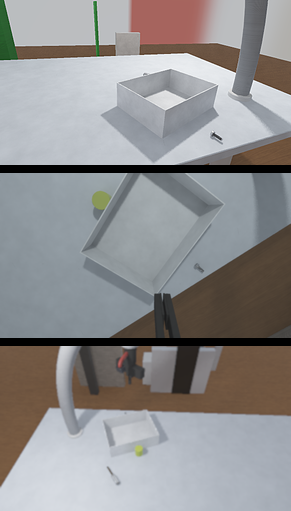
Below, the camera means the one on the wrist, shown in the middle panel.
Quick sanity check: is the cylinder closer than 400 millimeters to the end effector tips? Yes or no? Answer: Yes
